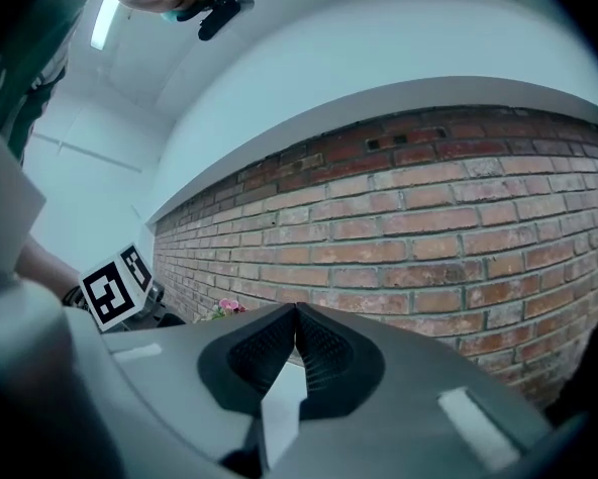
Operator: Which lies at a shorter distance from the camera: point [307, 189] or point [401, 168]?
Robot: point [401, 168]
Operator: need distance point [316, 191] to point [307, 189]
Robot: around 3 cm
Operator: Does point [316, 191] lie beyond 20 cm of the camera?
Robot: yes
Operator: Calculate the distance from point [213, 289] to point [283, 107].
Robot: around 76 cm
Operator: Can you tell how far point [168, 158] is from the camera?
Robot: around 116 cm
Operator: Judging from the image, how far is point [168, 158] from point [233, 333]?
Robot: around 192 cm
